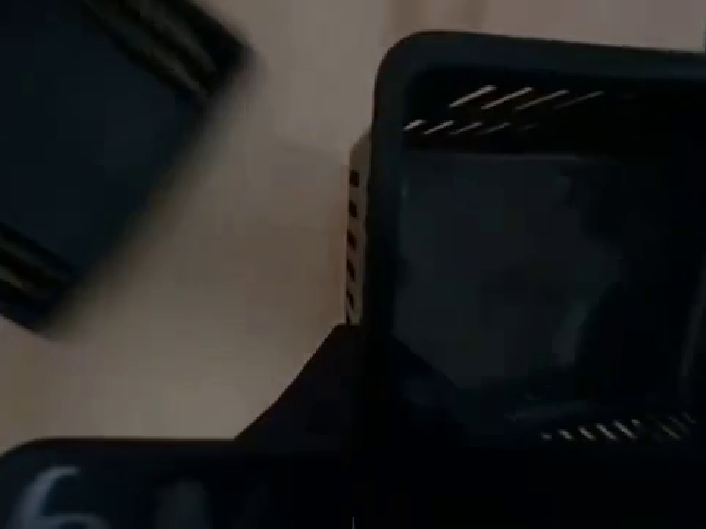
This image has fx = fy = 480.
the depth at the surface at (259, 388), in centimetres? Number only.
20.7
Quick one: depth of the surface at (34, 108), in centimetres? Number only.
16.9
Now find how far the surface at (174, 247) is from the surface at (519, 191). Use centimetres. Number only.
15.1
